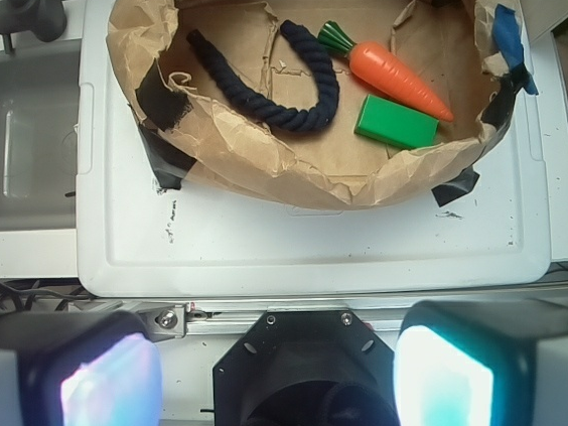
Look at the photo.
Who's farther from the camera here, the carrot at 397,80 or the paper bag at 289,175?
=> The carrot
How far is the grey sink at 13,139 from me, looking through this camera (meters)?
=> About 0.33 meters
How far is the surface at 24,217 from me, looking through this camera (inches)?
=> About 12 inches
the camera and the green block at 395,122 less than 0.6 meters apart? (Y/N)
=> Y
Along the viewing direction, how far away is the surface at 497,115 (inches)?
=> About 7 inches
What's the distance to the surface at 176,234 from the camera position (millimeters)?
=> About 277 millimeters
